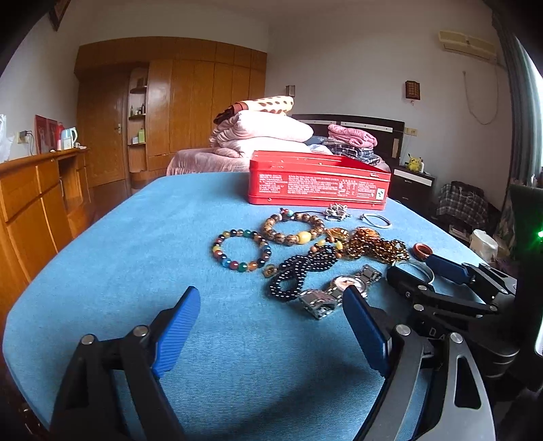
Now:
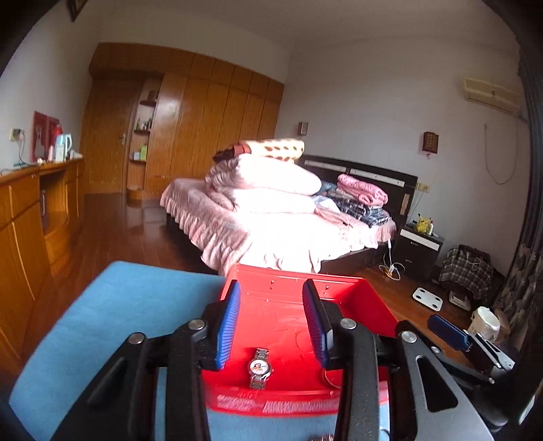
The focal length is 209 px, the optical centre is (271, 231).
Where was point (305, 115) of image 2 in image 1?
[291, 79]
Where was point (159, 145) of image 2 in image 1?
[156, 126]
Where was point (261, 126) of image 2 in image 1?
[250, 94]
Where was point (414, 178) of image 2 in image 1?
[401, 123]
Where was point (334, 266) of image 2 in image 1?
hidden
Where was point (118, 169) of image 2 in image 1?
[119, 157]
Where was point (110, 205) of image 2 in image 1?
[117, 189]
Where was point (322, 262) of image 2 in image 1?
hidden
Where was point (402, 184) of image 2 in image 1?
[390, 130]
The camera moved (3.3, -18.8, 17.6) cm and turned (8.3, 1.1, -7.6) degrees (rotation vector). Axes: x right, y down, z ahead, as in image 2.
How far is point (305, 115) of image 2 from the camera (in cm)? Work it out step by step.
In image 1: (291, 79)
Lens distortion: too large to triangulate
Depth by eye ~ 316.8 cm
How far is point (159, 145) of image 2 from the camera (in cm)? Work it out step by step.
In image 1: (156, 126)
Lens distortion: too large to triangulate
Depth by eye ~ 266.3 cm
